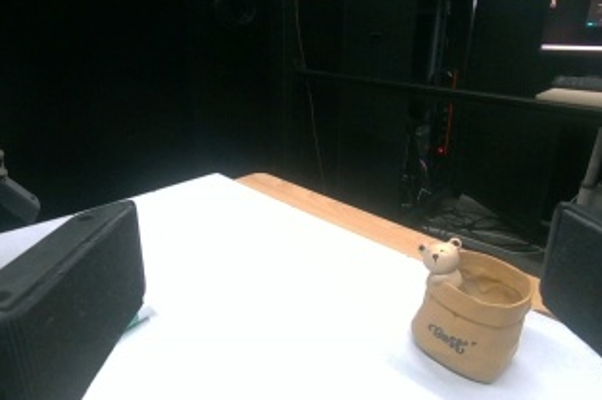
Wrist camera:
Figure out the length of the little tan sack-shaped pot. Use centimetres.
About 9.8 centimeters.
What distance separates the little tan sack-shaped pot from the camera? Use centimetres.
It's roughly 30.6 centimeters from the lens.
